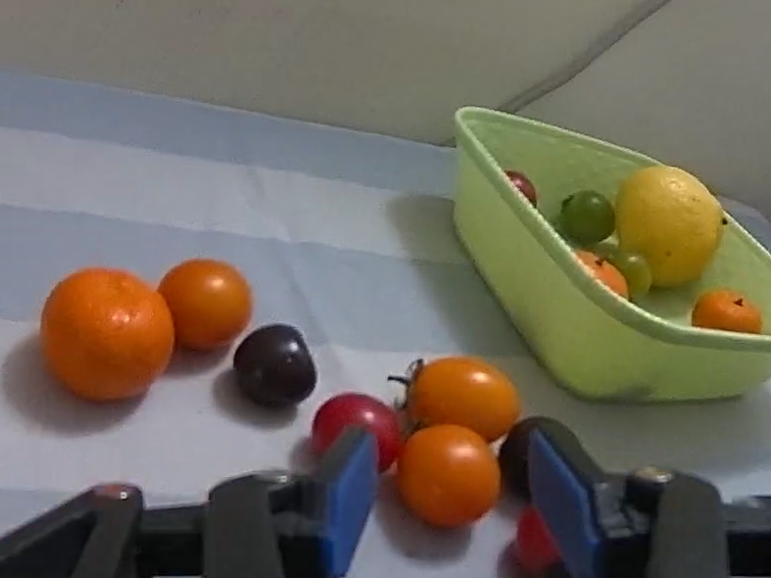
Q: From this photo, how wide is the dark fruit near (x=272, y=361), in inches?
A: 0.9 in.
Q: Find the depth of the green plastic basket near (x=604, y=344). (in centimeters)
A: 26.5 cm.
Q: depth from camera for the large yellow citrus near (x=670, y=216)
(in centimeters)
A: 36.3 cm.
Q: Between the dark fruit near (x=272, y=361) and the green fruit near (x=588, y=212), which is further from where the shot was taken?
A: The green fruit.
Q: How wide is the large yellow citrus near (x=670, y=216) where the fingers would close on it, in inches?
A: 2.5 in.
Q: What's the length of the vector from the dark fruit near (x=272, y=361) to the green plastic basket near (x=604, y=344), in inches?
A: 4.8 in.
